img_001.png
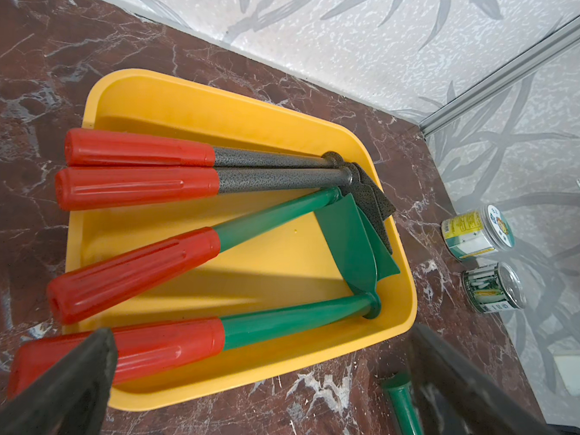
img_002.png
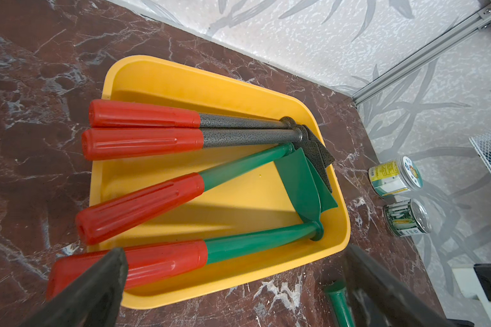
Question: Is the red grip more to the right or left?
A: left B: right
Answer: A: left

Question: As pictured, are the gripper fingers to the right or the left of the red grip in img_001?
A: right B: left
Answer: A: right

